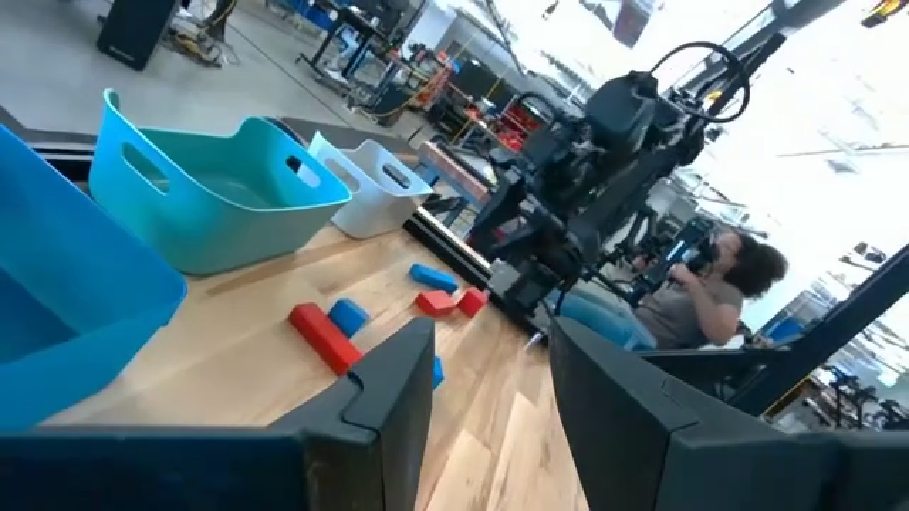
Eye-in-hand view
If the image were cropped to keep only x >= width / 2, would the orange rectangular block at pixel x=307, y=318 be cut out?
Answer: yes
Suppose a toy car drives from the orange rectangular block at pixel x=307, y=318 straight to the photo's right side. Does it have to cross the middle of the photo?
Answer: yes
